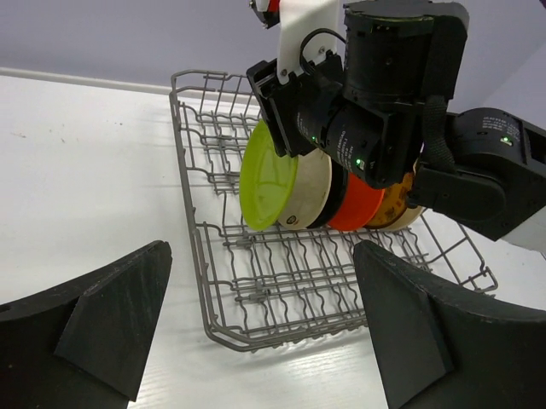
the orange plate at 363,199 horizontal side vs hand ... right
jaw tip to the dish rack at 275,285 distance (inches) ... 12.9
